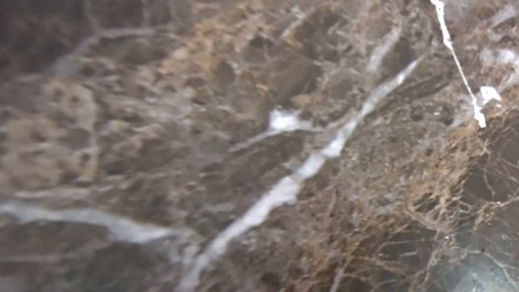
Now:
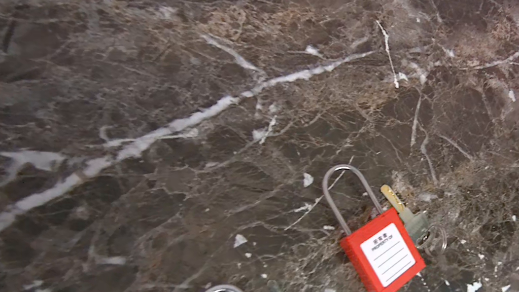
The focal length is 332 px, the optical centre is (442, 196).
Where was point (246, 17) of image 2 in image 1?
[96, 103]
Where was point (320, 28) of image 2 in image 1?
[287, 51]
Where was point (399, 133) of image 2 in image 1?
[504, 228]
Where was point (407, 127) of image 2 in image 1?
[517, 208]
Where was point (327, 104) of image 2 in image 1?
[351, 238]
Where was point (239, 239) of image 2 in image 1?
out of view
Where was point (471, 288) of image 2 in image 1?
out of view
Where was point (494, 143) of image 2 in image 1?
out of view
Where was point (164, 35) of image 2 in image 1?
out of view
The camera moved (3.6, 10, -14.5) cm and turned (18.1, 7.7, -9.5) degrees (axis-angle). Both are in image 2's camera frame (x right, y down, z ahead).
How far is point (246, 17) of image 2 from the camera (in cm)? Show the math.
Same point in image 1: (96, 103)
Lens distortion: small, but non-square pixels can throw off triangulation
Estimated depth ≈ 22.2 cm
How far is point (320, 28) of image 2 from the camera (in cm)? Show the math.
Same point in image 1: (287, 51)
Lens distortion: small, but non-square pixels can throw off triangulation
Estimated depth ≈ 24.7 cm
